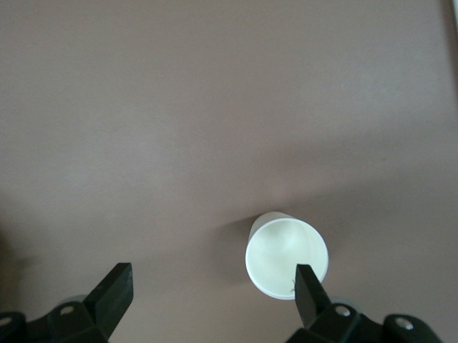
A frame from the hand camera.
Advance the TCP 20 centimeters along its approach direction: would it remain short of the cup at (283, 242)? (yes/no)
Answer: No
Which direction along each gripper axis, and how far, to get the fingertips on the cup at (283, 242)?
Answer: 2.9 inches right, then 1.4 inches down, then 6.8 inches forward
